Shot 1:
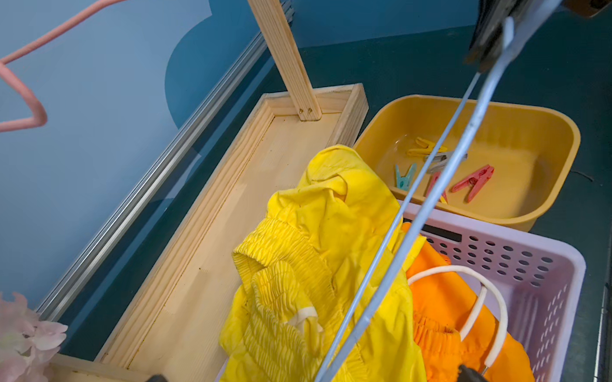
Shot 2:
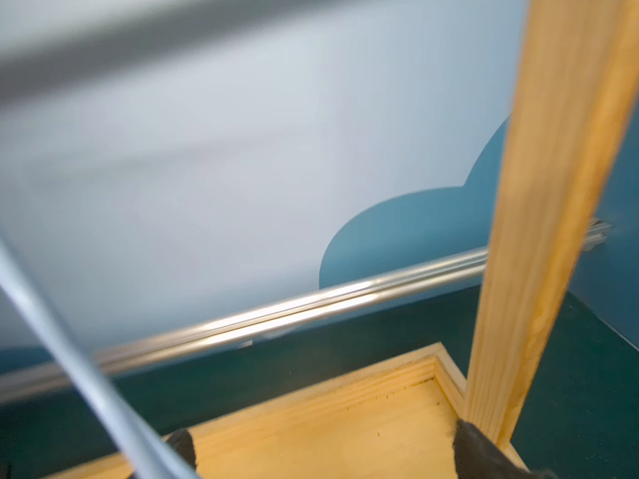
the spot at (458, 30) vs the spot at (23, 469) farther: the spot at (23, 469)
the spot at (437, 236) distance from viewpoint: 0.475 metres
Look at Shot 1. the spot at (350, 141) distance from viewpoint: 0.512 metres
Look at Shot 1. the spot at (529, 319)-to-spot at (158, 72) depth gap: 0.317 metres
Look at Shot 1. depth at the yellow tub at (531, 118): 0.359 metres
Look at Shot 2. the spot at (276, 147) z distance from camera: 0.376 metres
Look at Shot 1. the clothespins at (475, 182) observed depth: 0.391 metres
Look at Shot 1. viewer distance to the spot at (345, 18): 0.767 metres
